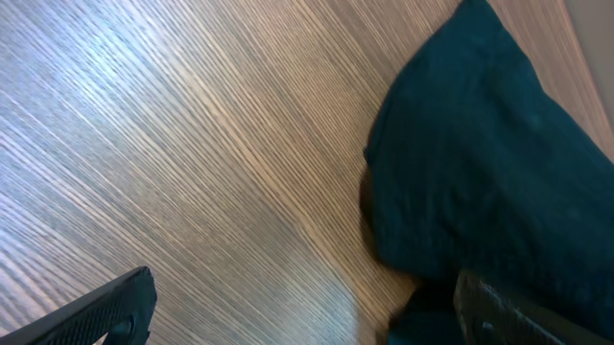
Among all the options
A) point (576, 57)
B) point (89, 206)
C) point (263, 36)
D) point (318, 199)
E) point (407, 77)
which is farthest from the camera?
point (576, 57)

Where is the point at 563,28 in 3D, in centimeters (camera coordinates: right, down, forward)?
(28.1, -15.9, 33.8)

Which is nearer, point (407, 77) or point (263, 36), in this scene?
point (263, 36)

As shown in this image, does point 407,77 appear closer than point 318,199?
No

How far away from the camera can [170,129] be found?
0.187 metres

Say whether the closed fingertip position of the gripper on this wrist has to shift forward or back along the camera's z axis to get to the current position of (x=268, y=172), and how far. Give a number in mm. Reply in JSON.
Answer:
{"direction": "forward", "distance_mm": 117}

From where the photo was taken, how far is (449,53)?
26.7 centimetres

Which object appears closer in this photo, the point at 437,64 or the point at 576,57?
the point at 437,64

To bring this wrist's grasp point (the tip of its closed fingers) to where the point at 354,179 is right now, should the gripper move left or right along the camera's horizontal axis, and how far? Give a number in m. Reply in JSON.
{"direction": "right", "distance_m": 0.037}

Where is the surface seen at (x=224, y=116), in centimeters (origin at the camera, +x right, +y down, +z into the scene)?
(-5.3, -3.6, 19.9)

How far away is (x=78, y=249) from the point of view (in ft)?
0.560

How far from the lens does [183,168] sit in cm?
19.1

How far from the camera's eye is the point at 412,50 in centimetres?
25.7

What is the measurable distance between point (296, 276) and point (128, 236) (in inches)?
4.43

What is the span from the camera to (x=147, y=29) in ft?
0.590

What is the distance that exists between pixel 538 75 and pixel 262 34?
0.297 m

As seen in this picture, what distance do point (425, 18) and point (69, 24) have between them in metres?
0.252

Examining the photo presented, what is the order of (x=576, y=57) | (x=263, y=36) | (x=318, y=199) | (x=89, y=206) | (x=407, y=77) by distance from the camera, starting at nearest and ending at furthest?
(x=89, y=206), (x=263, y=36), (x=318, y=199), (x=407, y=77), (x=576, y=57)

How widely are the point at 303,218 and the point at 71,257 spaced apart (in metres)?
0.139

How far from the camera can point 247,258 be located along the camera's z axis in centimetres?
20.9

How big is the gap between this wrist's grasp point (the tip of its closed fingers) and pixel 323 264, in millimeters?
141

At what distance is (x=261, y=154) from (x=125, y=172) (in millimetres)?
81

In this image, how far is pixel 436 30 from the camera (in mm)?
267

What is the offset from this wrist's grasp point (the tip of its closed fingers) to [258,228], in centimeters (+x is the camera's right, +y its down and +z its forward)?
(-3.2, 0.4, 11.6)

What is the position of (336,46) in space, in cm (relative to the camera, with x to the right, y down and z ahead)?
(2.1, -9.4, 22.9)

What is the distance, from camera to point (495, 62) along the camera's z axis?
0.914 ft

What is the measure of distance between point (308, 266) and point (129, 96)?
0.526 feet
